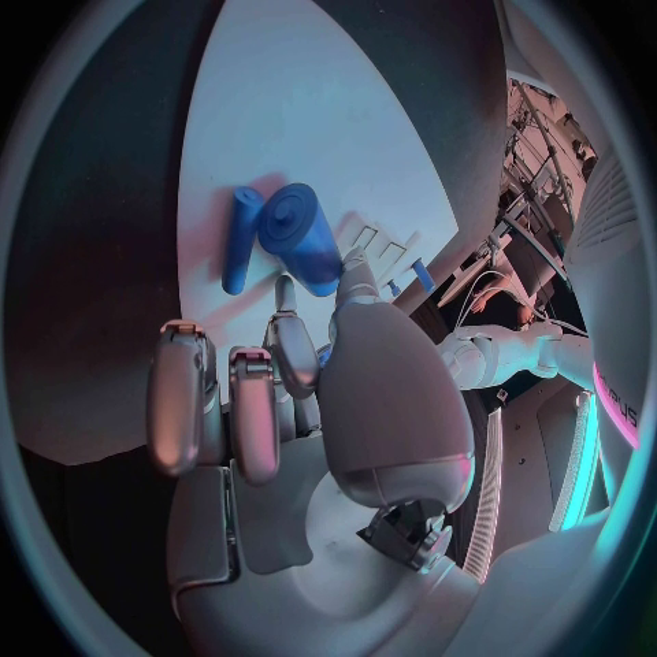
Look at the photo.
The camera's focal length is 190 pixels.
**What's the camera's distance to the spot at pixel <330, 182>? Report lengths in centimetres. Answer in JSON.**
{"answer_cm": 9.9}

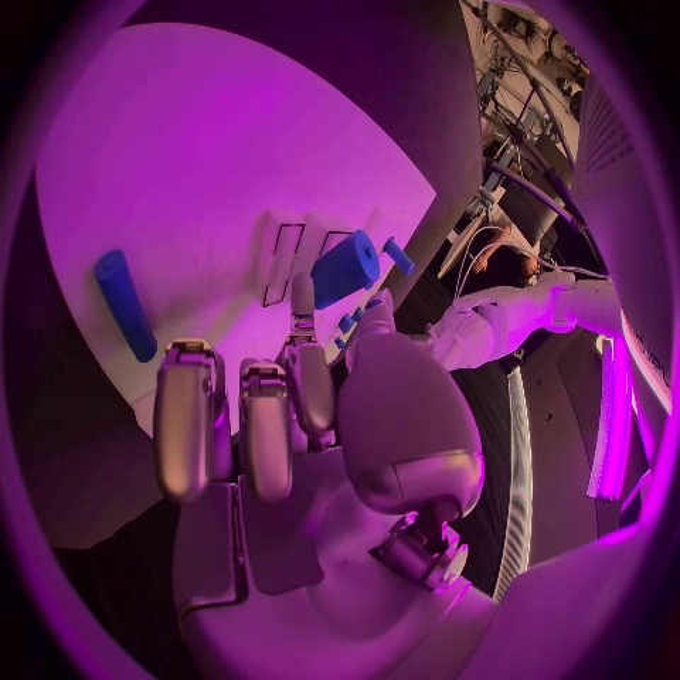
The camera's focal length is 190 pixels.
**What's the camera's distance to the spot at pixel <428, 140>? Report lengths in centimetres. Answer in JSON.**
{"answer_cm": 14.8}

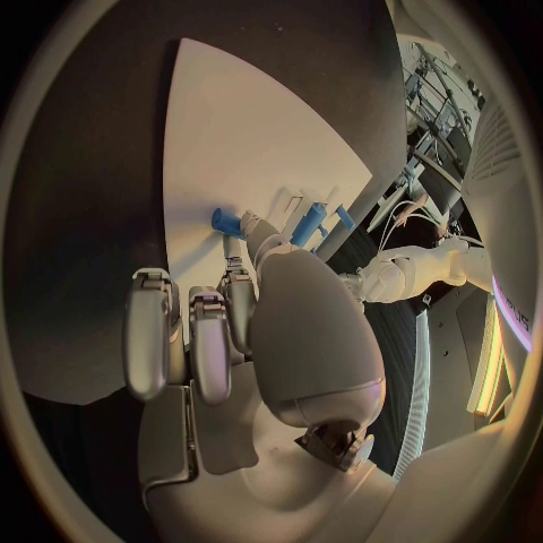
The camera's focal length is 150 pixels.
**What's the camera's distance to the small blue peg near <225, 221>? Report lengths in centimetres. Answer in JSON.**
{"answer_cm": 11.9}

